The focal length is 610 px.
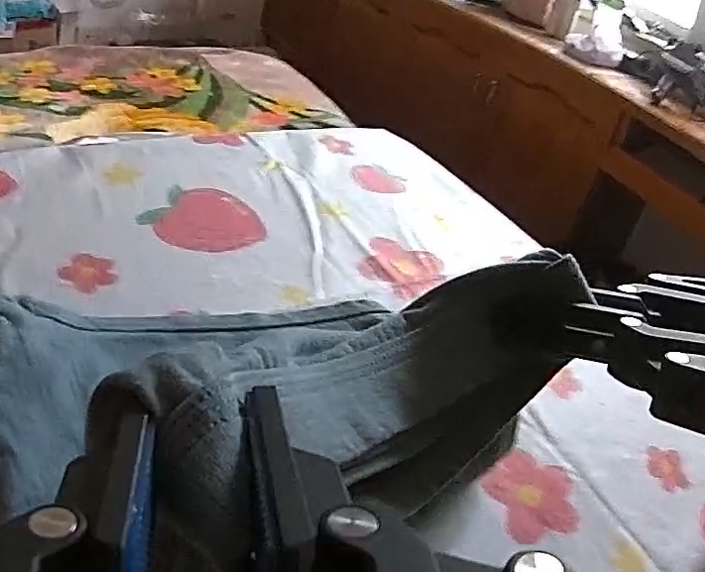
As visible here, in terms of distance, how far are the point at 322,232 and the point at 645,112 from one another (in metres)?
1.121

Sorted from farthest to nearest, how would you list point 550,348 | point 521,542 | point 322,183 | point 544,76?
1. point 544,76
2. point 322,183
3. point 521,542
4. point 550,348

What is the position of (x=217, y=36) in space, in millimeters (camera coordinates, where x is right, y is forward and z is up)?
(-481, 2133, 946)

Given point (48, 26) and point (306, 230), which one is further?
point (48, 26)

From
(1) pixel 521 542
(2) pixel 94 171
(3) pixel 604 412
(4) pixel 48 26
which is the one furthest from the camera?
(4) pixel 48 26

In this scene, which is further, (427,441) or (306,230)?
(306,230)

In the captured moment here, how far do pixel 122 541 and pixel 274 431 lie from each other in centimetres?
3.7

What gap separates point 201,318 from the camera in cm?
31.4

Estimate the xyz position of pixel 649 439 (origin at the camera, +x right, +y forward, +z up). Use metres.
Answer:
(0.190, 0.340, -0.095)

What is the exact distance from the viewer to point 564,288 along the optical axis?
20.7cm

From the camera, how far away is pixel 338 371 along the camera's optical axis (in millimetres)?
167

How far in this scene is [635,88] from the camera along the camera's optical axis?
1330 millimetres

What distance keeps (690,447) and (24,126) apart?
1105mm

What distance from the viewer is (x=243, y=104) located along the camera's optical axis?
1257mm

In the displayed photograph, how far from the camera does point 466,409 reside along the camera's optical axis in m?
0.193

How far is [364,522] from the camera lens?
3.21 inches

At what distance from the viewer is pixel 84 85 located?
1.158 metres

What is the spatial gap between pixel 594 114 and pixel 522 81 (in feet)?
0.747

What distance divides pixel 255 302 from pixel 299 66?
1977 millimetres

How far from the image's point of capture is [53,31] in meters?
1.591

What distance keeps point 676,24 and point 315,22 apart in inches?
48.71

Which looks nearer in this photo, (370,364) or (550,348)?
(370,364)

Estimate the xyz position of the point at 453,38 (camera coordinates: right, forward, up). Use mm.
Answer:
(308, 1594, 675)
